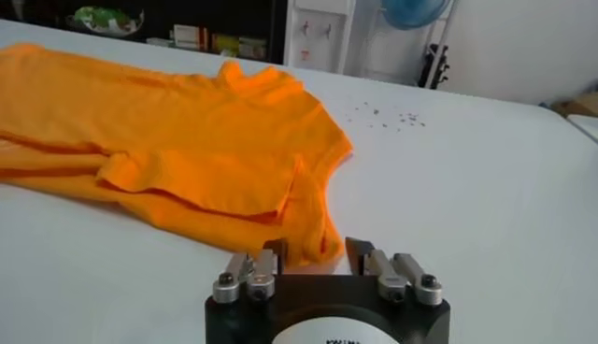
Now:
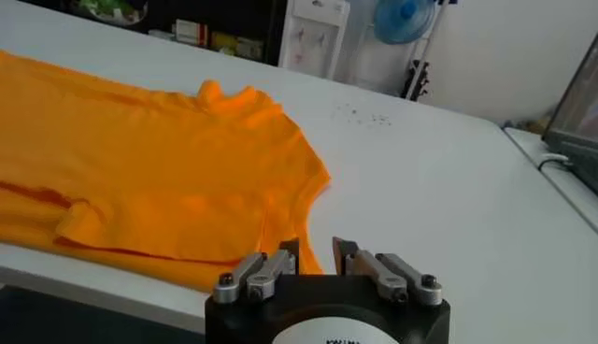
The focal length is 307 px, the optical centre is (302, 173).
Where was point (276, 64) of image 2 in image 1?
[281, 62]
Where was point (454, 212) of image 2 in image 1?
[544, 254]
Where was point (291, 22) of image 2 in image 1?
[294, 16]
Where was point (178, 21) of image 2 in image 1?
[176, 27]
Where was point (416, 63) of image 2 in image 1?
[434, 47]
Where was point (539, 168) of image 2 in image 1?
out of view
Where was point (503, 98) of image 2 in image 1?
[533, 78]
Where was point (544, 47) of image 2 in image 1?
[581, 15]
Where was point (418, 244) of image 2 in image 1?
[506, 324]
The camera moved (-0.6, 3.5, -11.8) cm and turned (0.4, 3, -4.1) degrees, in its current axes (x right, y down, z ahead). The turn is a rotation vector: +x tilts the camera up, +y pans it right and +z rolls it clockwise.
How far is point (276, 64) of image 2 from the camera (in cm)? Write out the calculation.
In image 1: (281, 62)
Lens distortion: small
Without the rotation = (281, 62) rotated by (-0.4, -3, 4.1) degrees = (273, 62)
Shift in x = 273 - 276 = -3 px, too small to triangulate
Depth ≈ 176.7 cm
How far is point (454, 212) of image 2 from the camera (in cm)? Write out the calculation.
In image 1: (544, 254)
Lens distortion: small
Without the rotation = (544, 254) rotated by (-0.4, -3, 4.1) degrees = (513, 269)
Shift in x = 513 - 454 = 59 px
Pixels from centre = 513 - 302 = 211 px
Depth = (focal length * move right - pixels from centre * move ahead) / shift = (307 * (-0.6) - 211 * (-11.8)) / 59 = (-184.2 - (-2489.8)) / 59 = 2305.6 / 59 = 39.1 cm
